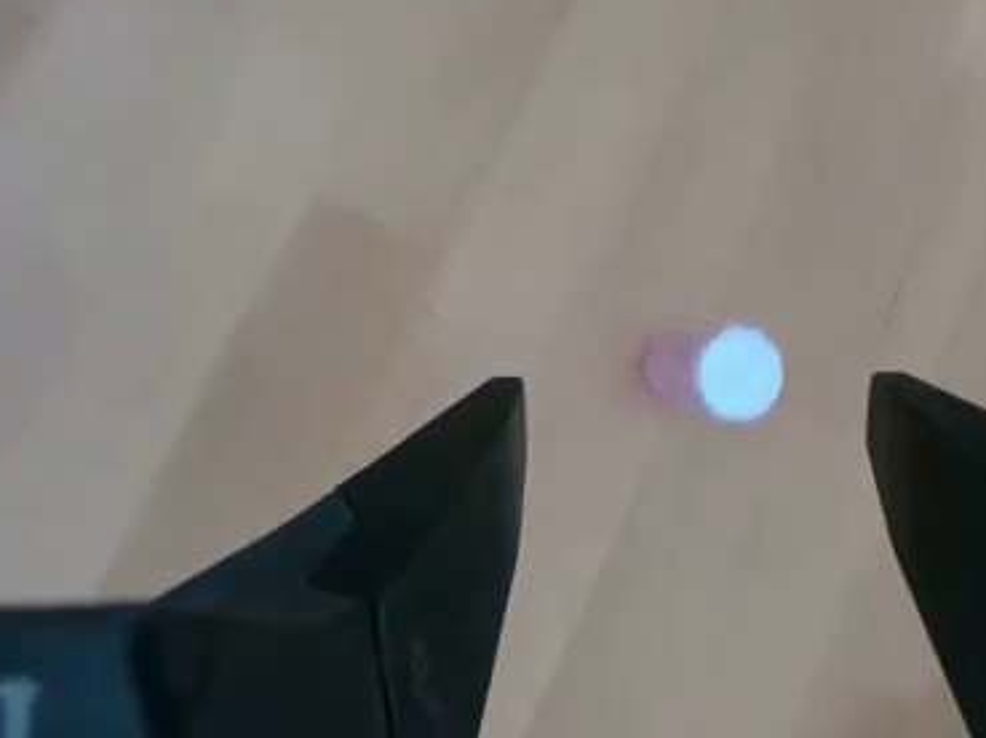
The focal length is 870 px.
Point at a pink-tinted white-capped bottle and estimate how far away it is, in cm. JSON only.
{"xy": [717, 375], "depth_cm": 24.8}
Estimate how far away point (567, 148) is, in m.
0.306
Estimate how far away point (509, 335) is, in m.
0.296
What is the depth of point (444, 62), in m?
0.297
